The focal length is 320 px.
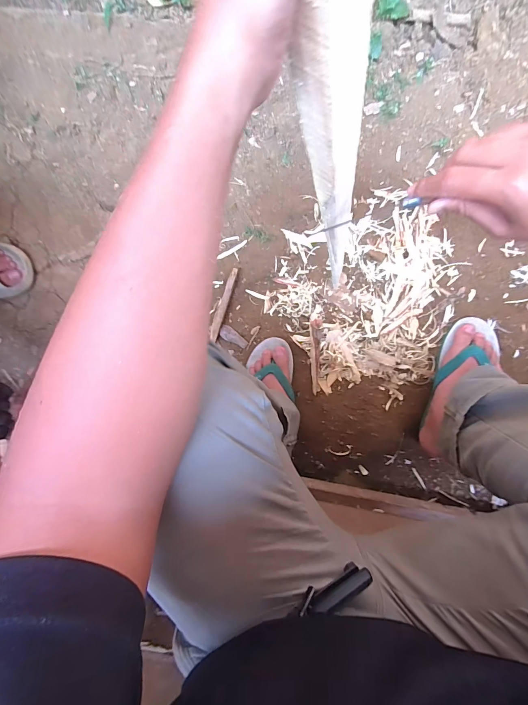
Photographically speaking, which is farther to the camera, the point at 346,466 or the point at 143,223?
the point at 346,466

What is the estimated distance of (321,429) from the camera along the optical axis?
0.672 metres

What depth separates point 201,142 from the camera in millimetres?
160

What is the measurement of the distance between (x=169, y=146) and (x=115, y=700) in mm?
259

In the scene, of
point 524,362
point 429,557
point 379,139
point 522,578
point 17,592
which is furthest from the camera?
point 379,139

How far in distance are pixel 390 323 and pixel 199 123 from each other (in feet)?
1.736

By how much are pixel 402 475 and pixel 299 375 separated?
31.5cm

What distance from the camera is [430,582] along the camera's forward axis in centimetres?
33.8

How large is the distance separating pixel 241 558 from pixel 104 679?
15.8cm

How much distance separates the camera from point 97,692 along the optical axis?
136 millimetres

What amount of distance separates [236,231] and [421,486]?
681 millimetres

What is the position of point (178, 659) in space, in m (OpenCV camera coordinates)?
(-0.092, 0.333, 0.345)

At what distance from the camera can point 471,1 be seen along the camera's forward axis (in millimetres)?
653

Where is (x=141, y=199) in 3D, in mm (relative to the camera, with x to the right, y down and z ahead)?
(-62, -77, 160)

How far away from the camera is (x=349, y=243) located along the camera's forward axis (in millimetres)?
616

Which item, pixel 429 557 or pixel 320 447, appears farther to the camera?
pixel 320 447

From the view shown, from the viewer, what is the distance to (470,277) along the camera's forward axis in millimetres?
593

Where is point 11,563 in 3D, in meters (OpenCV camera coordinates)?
(-0.110, 0.092, 0.139)

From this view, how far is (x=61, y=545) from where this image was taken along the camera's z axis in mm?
149

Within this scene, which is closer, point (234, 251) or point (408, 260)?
point (408, 260)

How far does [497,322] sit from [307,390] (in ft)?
1.231

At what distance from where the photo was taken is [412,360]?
2.023 feet

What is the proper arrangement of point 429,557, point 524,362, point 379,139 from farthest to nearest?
point 379,139, point 524,362, point 429,557
